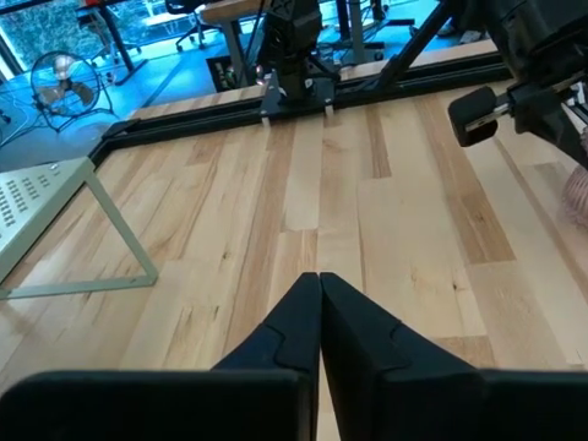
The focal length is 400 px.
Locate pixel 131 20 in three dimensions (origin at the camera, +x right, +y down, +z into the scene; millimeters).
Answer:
(-1844, -2274, 4447)

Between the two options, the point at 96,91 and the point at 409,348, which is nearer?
the point at 409,348

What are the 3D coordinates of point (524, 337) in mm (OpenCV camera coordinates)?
(174, 88, 299)

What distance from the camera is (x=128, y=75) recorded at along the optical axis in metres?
4.40

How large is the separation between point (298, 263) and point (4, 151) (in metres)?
4.29

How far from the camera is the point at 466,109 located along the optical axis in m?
0.37

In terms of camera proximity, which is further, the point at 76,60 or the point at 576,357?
the point at 76,60

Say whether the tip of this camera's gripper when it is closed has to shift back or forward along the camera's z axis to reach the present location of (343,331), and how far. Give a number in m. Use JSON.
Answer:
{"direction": "back", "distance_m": 0.032}

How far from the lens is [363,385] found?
0.07 meters

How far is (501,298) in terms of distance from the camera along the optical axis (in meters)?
0.33

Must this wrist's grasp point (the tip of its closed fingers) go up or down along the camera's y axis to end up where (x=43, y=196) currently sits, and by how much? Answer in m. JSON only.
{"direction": "up", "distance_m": 0.039}

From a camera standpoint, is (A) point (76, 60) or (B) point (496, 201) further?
(A) point (76, 60)

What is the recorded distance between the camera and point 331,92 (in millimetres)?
671

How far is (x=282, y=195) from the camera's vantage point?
51.7 centimetres

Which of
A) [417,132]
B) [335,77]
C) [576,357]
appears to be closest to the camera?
[576,357]

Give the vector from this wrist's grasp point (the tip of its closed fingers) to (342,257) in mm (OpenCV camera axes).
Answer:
(42, 18, 297)

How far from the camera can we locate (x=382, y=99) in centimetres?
66.7

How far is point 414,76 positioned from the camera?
0.68 meters

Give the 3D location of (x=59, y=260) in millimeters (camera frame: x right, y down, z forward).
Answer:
(-311, 53, 515)

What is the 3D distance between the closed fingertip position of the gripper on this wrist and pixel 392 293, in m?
0.26

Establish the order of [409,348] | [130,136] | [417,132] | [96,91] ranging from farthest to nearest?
[96,91] → [130,136] → [417,132] → [409,348]

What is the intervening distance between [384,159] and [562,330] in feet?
0.97

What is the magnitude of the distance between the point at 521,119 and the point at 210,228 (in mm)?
352

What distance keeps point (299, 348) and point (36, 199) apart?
12.66 inches

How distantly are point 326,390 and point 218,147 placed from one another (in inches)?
18.71

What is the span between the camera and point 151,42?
459.6cm

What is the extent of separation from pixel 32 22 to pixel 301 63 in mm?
4875
